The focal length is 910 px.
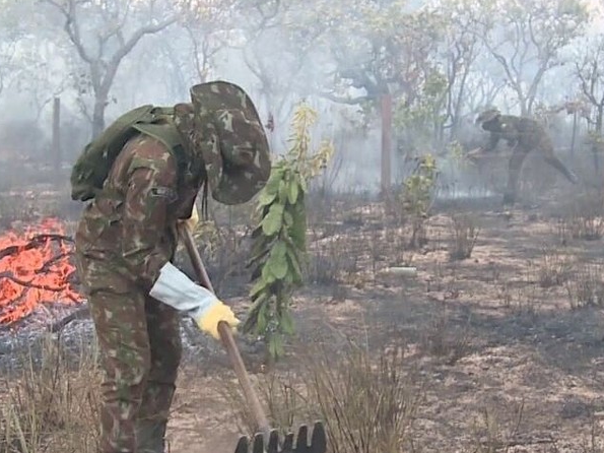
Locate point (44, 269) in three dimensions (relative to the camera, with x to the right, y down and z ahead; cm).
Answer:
(-176, 30, 621)

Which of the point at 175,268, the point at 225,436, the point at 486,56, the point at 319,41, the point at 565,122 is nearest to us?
the point at 175,268

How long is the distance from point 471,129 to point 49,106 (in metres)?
22.1

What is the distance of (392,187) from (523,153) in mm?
2103

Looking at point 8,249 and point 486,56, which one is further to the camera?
point 486,56

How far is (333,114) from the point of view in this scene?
29946mm

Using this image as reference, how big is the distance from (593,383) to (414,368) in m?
1.06

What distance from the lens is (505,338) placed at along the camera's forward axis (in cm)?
634

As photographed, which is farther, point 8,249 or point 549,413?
point 8,249

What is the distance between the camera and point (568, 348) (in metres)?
6.09

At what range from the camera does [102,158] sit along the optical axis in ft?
11.7

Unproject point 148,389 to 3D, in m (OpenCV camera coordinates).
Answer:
(-0.64, 0.68, 3.77)

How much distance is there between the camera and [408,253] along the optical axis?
9.67 meters

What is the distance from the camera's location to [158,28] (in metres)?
19.4

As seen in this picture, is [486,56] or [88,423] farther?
[486,56]

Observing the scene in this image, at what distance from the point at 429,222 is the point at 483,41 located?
573 inches

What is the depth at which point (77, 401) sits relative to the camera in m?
3.86

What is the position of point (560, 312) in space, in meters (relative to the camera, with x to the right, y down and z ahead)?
(2.02, 0.67, 7.12)

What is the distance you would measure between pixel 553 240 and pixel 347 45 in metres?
16.3

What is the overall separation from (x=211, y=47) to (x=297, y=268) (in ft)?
80.4

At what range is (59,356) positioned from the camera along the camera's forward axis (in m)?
4.50

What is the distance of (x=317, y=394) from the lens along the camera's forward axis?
3.81 m

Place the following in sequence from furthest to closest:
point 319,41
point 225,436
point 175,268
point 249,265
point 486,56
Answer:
1. point 486,56
2. point 319,41
3. point 249,265
4. point 225,436
5. point 175,268
